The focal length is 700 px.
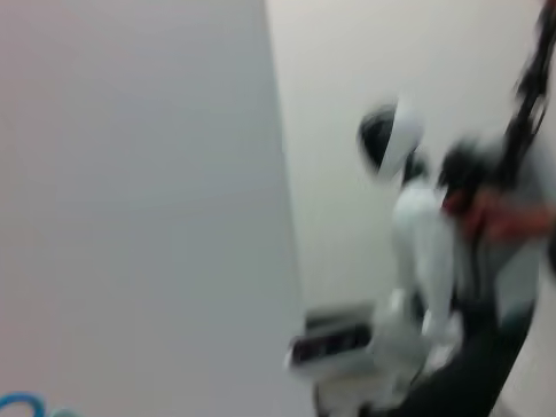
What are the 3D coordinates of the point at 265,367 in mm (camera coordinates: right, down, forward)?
(-14, 177, 776)

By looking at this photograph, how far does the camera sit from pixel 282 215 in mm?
778

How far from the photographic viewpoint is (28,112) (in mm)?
790

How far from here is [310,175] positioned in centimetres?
266.7

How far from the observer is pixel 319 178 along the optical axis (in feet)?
8.740

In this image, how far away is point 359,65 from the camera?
2.667 m

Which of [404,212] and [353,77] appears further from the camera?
[353,77]

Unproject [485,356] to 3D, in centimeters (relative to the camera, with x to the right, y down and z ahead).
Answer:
(35.2, 25.3, 119.5)

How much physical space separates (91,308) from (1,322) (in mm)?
104

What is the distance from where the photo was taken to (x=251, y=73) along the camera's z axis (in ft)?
2.537

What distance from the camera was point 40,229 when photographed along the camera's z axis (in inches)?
31.32

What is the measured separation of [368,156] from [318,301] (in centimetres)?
76.5

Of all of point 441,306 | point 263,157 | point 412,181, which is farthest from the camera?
point 412,181

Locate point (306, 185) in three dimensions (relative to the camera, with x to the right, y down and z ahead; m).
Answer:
(0.110, -0.090, 2.667)

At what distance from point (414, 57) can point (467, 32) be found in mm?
214

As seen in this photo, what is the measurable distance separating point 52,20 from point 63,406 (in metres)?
0.433

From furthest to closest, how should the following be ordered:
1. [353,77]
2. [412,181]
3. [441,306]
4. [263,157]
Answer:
1. [353,77]
2. [412,181]
3. [441,306]
4. [263,157]

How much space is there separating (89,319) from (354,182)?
1.942 metres

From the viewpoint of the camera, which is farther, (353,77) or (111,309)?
(353,77)

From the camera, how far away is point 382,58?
2.661 metres

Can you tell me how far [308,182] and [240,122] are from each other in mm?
1896

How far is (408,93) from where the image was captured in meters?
2.649

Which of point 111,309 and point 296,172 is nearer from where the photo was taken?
point 111,309
